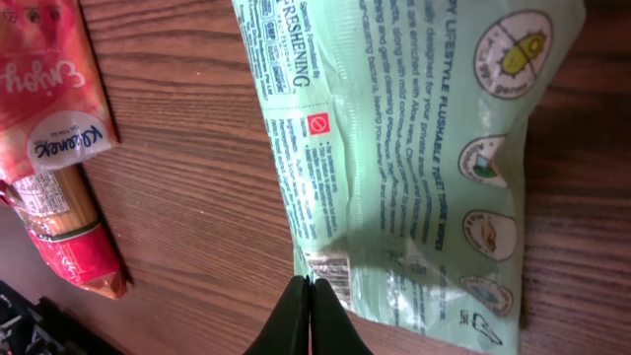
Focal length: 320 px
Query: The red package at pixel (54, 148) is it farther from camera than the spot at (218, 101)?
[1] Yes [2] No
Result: 1
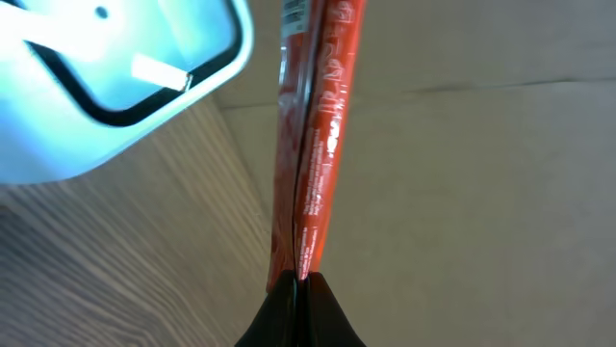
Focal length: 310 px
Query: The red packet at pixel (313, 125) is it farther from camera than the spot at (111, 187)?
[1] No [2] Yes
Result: 1
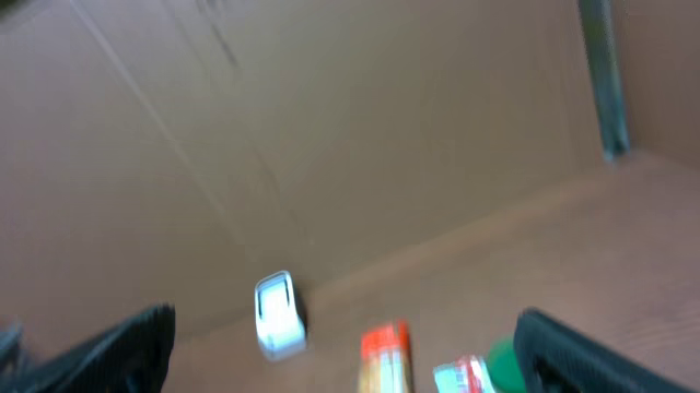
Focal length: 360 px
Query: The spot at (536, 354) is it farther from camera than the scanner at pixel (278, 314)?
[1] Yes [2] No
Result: 2
